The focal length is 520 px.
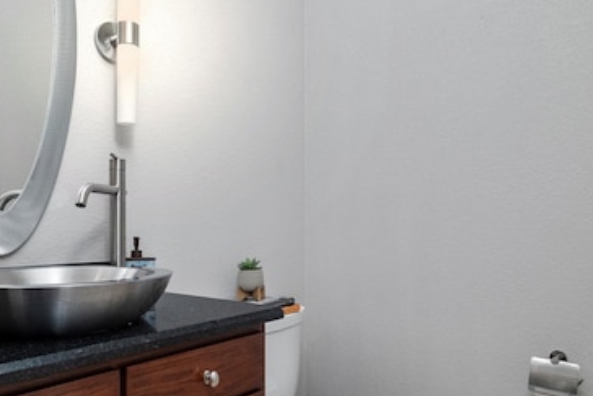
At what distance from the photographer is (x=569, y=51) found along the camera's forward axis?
163 centimetres

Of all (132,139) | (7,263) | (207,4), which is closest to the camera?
(7,263)

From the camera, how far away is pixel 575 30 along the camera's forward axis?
1.62 meters

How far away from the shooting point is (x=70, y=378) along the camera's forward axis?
2.51ft

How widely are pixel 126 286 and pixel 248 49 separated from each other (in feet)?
4.27

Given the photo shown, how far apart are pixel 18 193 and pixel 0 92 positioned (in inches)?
9.7

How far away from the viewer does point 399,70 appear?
1.96 m

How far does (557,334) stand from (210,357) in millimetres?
1158

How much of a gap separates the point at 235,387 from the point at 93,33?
1.02 m

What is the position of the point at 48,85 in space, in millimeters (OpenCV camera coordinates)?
(-642, -288, 1324)

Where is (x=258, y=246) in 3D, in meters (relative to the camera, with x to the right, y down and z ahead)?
(-0.15, 0.19, 1.94)

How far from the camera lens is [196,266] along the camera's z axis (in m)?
1.69

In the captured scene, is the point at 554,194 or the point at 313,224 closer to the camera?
the point at 554,194

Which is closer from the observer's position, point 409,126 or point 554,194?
point 554,194

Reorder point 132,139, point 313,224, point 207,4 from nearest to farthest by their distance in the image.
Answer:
point 132,139, point 207,4, point 313,224

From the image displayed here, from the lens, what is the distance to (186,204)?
1.66m

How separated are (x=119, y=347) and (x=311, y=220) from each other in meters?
1.42

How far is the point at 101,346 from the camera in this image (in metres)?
0.79

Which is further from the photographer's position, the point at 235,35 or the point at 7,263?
the point at 235,35

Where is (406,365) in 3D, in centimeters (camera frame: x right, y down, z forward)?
(40, 62, 189)

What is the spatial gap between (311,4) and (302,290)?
122 centimetres

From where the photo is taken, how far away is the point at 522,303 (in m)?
1.67

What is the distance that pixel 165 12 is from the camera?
1.63 metres
